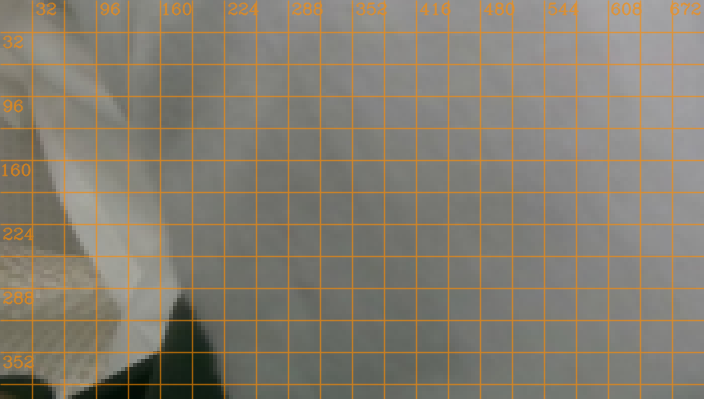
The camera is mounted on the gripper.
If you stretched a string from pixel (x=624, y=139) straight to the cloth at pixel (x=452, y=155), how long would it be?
Approximately 0.017 metres
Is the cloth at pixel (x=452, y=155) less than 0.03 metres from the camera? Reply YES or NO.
NO
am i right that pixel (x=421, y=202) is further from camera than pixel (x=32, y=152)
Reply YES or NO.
NO
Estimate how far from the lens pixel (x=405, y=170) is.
Approximately 0.057 metres
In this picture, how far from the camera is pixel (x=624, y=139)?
Approximately 0.055 metres
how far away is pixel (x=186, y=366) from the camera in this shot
Approximately 0.073 metres
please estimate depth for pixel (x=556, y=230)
Approximately 0.056 metres
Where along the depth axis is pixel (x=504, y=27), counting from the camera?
Approximately 0.054 metres
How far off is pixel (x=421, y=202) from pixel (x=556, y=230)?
Approximately 0.014 metres
